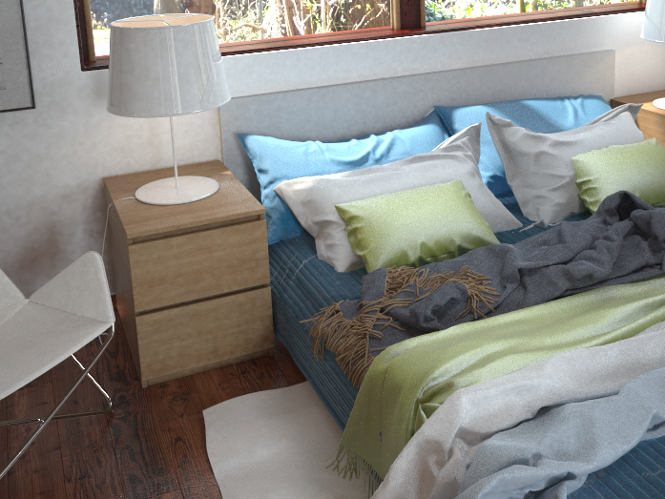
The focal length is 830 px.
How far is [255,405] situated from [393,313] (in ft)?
1.75

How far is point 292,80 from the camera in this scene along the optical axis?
323cm

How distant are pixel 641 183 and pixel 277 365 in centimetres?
142

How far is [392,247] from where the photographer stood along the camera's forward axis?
2.64 metres

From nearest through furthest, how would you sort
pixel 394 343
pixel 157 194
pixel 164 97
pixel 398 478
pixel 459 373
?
pixel 398 478 < pixel 459 373 < pixel 394 343 < pixel 164 97 < pixel 157 194

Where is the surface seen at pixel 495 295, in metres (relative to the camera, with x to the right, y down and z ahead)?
(0.45, 0.12, 2.37)

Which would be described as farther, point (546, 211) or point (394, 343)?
point (546, 211)

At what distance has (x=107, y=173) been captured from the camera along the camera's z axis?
310 cm

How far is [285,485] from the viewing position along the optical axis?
89.3 inches

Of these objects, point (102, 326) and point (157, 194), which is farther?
point (157, 194)

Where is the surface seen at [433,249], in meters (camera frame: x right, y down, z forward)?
(0.32, 0.00, 2.67)

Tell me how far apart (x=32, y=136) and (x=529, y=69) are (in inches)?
80.6

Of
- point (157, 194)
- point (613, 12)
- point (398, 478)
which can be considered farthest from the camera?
point (613, 12)

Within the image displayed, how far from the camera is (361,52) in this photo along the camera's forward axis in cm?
329

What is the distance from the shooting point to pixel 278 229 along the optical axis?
298cm

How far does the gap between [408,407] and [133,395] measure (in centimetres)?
108

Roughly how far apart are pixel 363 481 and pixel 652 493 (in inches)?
31.0

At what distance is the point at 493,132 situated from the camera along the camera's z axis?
10.2 ft

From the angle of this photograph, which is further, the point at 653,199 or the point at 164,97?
the point at 653,199

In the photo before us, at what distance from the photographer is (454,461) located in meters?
1.77

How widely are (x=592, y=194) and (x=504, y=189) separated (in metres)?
0.42

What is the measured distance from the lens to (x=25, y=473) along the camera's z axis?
2425 mm

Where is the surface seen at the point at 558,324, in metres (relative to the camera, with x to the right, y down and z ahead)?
(0.58, 0.19, 2.17)
